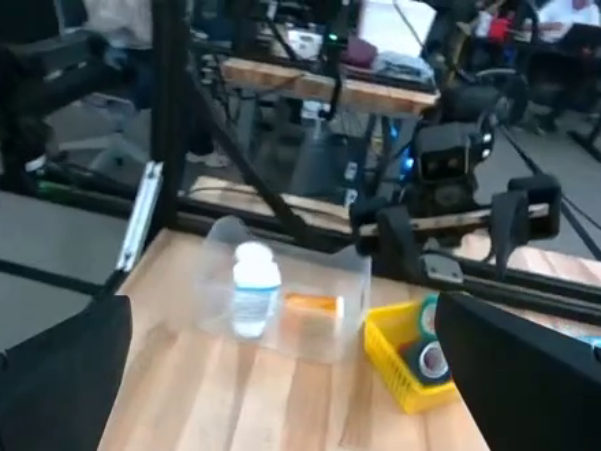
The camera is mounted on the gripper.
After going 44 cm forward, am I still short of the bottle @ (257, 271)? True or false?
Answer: False
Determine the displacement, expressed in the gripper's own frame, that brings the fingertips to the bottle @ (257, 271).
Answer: Left 0.6 cm, down 13.8 cm and forward 34.0 cm
